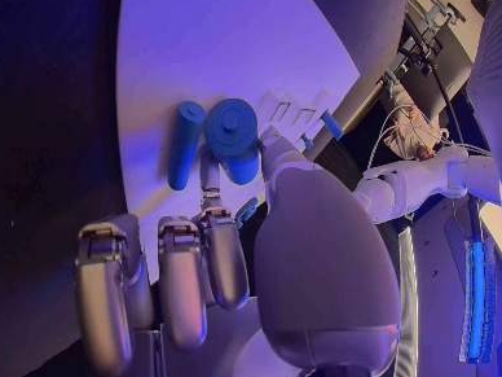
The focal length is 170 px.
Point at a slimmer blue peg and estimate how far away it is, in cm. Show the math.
Pixel: (186, 141)
Endpoints: (176, 190), (193, 102)
Size in the image = √((193 − 176)² + (190 − 102)²) = 90 px
True size ≈ 4.9 cm
Depth = focal length × true size ÷ size in the image = 170 × 4.9 ÷ 90 = 9.3 cm
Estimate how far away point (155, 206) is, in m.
0.134
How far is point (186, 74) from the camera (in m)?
0.075
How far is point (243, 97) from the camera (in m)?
0.117
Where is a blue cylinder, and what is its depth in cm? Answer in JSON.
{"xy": [236, 139], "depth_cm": 10.8}
